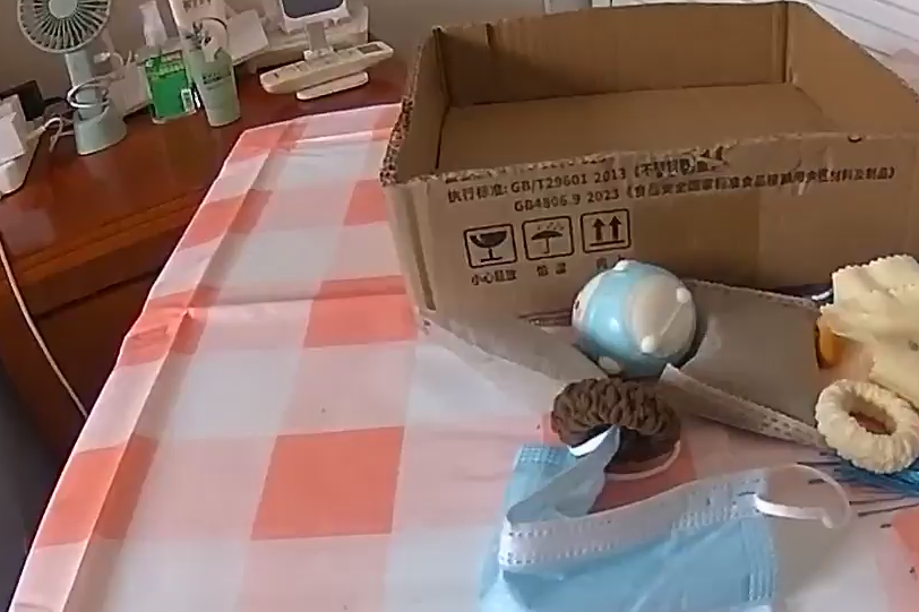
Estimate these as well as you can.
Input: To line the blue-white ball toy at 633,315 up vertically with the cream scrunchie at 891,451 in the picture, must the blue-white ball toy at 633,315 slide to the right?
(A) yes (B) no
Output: A
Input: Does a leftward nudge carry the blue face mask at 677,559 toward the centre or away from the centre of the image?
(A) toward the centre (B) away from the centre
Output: A
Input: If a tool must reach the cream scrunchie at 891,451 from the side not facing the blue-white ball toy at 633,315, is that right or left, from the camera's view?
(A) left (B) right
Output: B
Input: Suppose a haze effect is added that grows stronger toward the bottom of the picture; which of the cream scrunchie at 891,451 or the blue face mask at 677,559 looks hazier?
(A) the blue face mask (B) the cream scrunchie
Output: A
